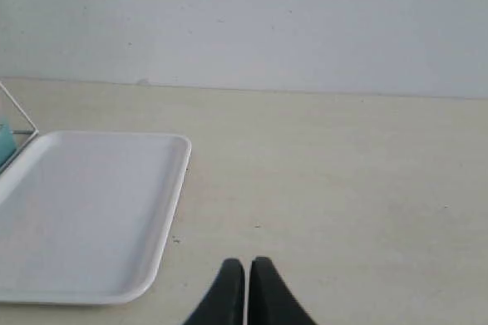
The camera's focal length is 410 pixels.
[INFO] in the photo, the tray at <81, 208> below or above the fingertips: above
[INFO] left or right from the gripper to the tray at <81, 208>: left
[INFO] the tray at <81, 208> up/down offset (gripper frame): down: 9.7 cm
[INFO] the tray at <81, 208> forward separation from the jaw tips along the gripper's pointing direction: 27.0 cm
